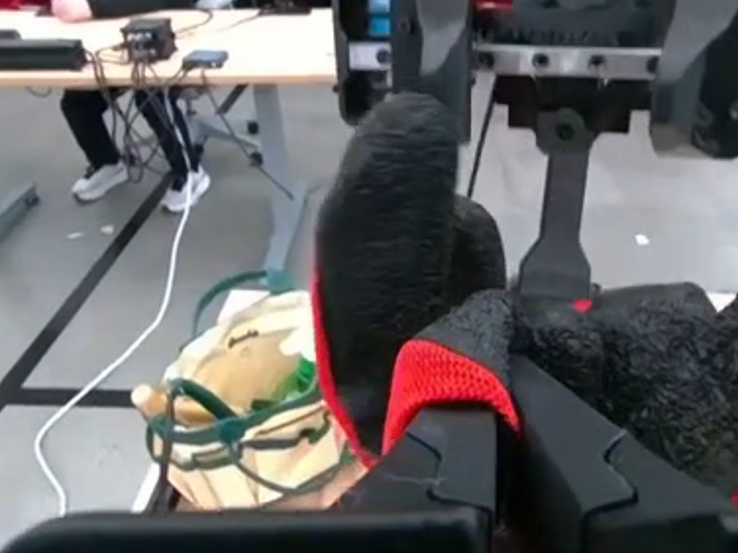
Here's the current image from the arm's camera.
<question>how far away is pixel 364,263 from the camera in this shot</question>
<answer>Close to 4.8in.</answer>
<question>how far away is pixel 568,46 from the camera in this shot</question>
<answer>Close to 8.8in.</answer>
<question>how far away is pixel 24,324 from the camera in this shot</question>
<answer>Close to 88.9in.</answer>
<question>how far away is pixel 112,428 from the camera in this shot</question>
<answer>Close to 72.3in.</answer>
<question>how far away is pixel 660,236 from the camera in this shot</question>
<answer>Close to 96.3in.</answer>
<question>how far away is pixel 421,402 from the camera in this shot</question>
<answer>Close to 3.3in.</answer>
